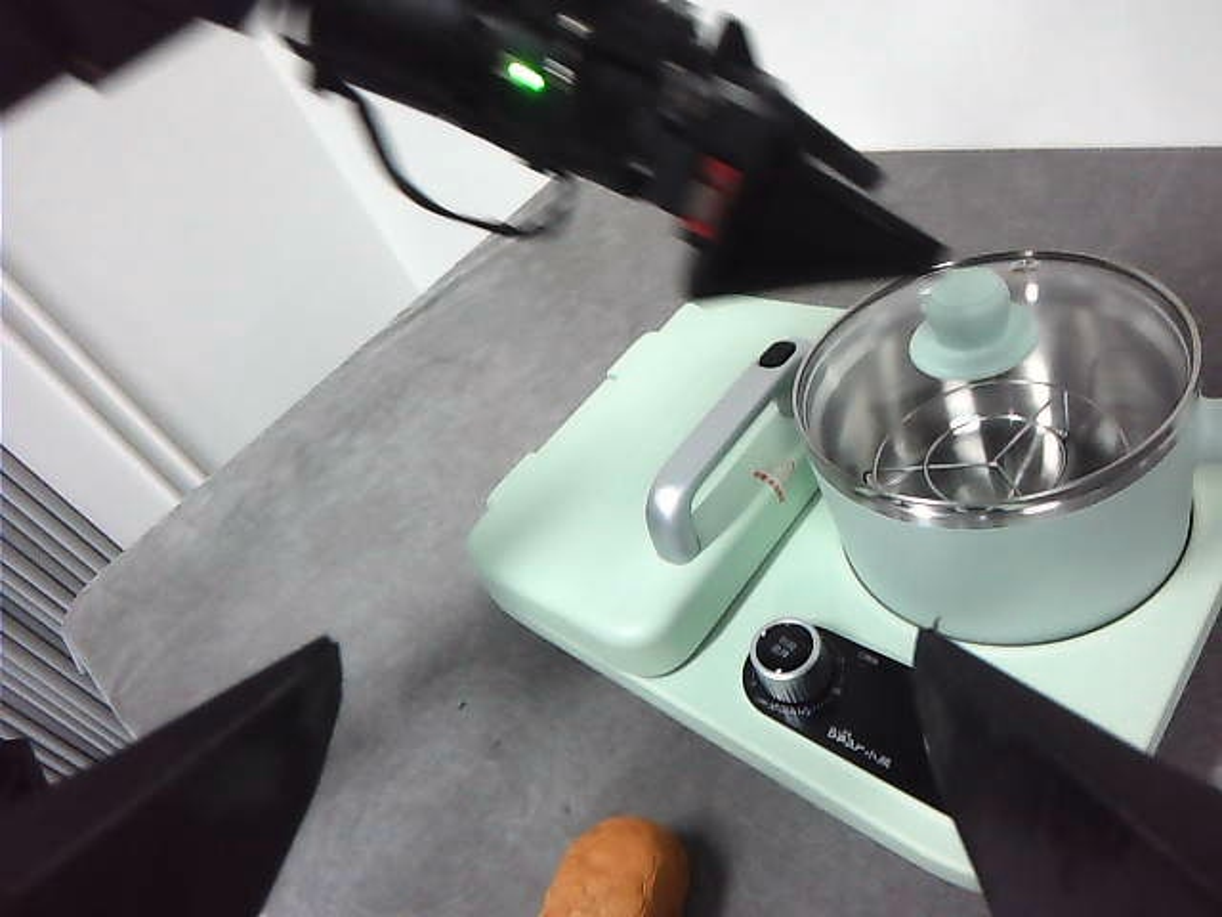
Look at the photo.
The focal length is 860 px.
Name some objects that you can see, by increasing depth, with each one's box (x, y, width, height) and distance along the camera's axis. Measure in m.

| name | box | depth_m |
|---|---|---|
| mint green pot | [794, 252, 428, 392] | 0.314 |
| glass pot lid | [794, 252, 407, 275] | 0.343 |
| orange bread roll | [540, 816, 149, 101] | 0.379 |
| mint green electric cooker | [470, 252, 752, 634] | 0.445 |

